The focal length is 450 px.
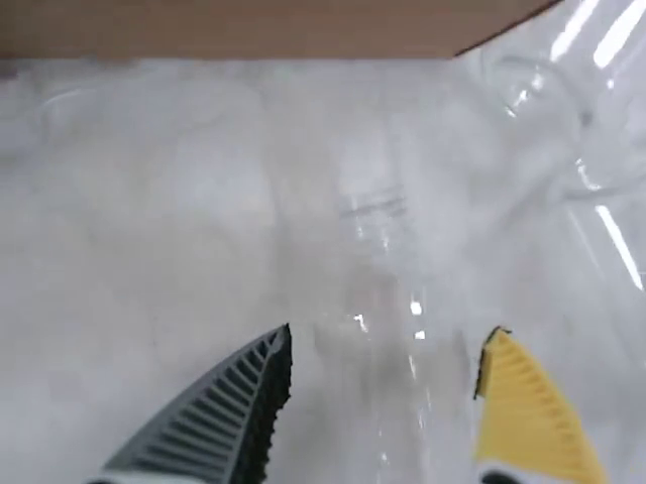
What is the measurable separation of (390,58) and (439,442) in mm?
146

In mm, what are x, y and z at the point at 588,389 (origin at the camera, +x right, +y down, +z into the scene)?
(111, 61, 191)

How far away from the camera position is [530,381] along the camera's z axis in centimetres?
10.2

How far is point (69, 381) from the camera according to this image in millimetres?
144

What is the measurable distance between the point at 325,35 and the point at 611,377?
0.179m

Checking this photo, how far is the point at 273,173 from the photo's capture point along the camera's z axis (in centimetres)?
15.7

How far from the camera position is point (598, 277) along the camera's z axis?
0.192 meters

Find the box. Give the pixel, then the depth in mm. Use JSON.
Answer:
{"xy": [253, 24], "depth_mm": 138}

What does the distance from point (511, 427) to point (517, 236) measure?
110mm

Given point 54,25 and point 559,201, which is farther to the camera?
point 559,201

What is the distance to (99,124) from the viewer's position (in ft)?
0.478

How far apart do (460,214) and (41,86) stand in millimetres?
148

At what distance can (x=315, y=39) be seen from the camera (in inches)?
5.94

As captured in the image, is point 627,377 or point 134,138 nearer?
point 134,138

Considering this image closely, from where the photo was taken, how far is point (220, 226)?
153mm

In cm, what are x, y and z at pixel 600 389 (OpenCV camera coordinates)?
(11.6, 6.2, 19.2)

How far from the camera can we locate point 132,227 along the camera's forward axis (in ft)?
0.481

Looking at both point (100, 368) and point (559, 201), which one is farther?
point (559, 201)
